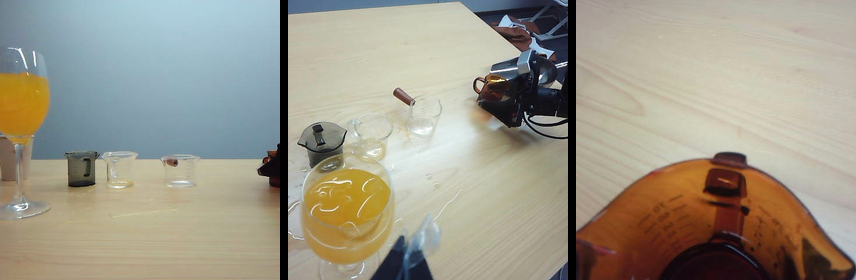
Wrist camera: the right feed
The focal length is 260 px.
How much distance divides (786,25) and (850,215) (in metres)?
0.237

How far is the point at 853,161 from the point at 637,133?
0.142 m

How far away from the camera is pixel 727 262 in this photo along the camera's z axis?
0.086 meters

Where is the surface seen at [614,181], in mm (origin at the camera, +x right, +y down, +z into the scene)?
(-60, 25, 159)

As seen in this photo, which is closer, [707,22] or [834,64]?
[834,64]

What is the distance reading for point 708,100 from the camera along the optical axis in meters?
0.211

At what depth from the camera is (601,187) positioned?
6.18 inches

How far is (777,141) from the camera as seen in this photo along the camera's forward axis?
0.173 meters

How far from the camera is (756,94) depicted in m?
0.213

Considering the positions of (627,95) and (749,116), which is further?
(627,95)

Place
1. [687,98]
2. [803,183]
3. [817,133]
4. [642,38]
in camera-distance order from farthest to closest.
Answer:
[642,38] > [687,98] > [817,133] > [803,183]

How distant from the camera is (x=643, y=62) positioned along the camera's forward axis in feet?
0.866

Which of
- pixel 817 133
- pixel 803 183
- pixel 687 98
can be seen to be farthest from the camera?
pixel 687 98

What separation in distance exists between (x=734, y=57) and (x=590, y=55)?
0.501 ft

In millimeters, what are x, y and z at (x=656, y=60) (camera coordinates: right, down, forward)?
(-59, -79, 265)

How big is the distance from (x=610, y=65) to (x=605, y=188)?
0.502ft

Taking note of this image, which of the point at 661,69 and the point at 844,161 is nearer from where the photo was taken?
the point at 844,161

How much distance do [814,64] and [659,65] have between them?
144mm

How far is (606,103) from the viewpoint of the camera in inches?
8.60

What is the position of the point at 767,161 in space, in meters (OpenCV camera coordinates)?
(0.032, 0.013, 0.162)

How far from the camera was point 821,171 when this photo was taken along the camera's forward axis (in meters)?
0.154

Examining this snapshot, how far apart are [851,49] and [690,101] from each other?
0.165 m

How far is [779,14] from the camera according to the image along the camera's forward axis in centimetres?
32.7
